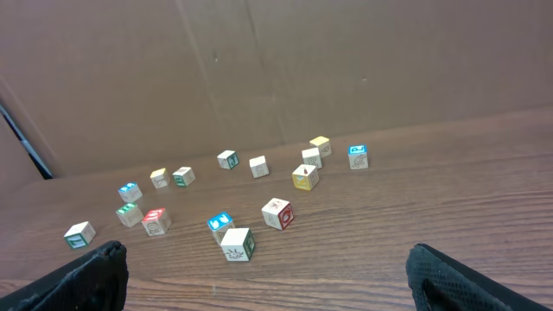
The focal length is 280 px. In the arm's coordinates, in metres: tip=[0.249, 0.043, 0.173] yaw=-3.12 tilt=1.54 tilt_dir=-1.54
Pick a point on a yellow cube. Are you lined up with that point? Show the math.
Yellow cube: at (304, 175)
Spot straight below the gripper: below the picture
Gap right in the picture ≈ 0.006 m
Gap up in the picture ≈ 0.319 m
Picture right, in the arm's axes = (cos(yaw), sin(yaw)) = (cos(-3.12), sin(-3.12)) = (-1.000, -0.022)
Picture up, in the arm's axes = (-sin(yaw), cos(yaw)) = (0.022, -1.000)
Move = gap right * picture right + gap up * picture up = 0.006 * (-1.000, -0.022) + 0.319 * (0.022, -1.000) = (0.001, -0.319) m
Target = tip + move = (0.249, 0.043) + (0.001, -0.319) = (0.250, -0.276) m
Distance to move = sqrt(0.001^2 + (-0.319)^2) = 0.319 m
Lined up (within 0.02 m)? 0.319 >= 0.02, so no
